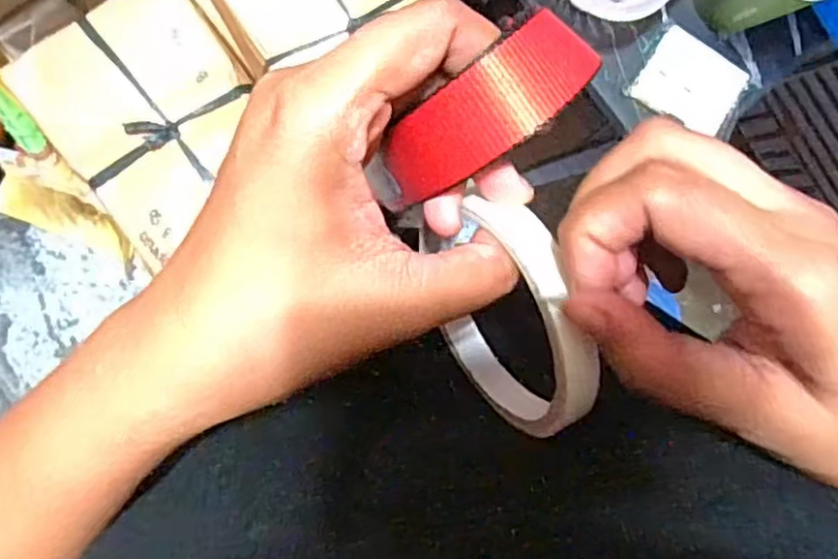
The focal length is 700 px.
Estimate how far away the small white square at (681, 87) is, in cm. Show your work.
Opposite edges: (647, 59), (735, 116)
Real size: about 9.4 cm
Size in the image = sqrt((735 - 647)^2 + (116 - 59)^2) = 105 px
Depth = focal length * real size / size in the image = 700 * 9.4 / 105 = 62.7 cm
